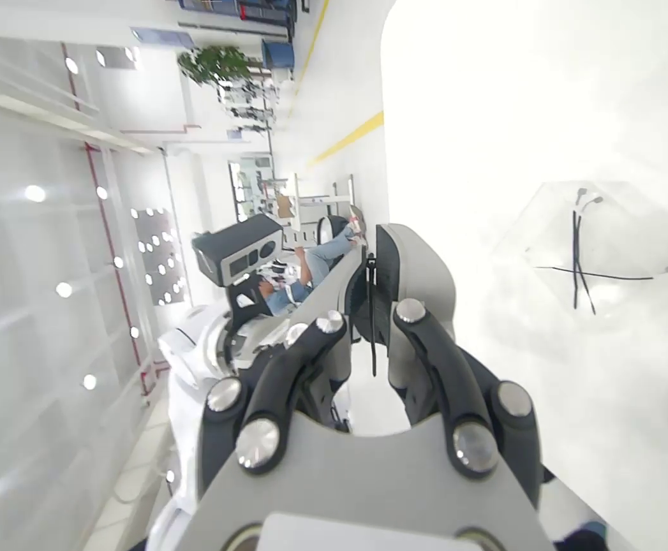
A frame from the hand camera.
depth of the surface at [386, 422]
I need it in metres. approx. 2.740 metres
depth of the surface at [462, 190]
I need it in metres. approx. 0.322 metres
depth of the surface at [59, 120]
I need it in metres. approx. 4.506 metres
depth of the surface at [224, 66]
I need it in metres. approx. 4.367 metres
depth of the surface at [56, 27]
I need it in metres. approx. 3.733 metres
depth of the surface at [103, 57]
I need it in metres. approx. 4.986 metres
